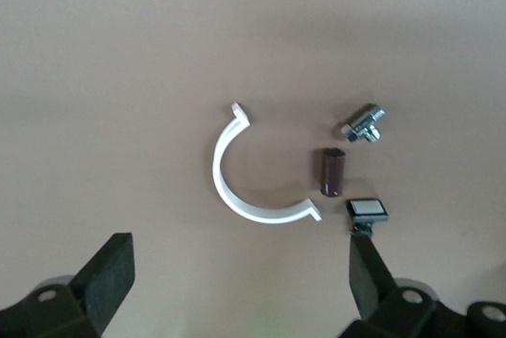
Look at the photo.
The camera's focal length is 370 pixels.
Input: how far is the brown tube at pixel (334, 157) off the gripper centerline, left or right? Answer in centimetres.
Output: 9.9 cm right
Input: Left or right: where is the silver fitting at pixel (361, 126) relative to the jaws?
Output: right
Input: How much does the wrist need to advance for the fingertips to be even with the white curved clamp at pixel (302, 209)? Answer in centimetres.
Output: 33.6 cm
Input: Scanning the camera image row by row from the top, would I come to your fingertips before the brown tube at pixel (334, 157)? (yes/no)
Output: no
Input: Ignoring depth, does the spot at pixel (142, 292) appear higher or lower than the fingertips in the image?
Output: lower
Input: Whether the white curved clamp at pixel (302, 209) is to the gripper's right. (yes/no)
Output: yes
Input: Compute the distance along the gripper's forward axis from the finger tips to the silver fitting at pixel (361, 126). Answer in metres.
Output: 0.309 m
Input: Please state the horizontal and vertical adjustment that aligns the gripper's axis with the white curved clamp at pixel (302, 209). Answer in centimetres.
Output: 6.2 cm right, then 9.6 cm down
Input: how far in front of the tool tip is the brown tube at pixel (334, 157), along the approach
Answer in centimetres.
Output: 31.0 cm
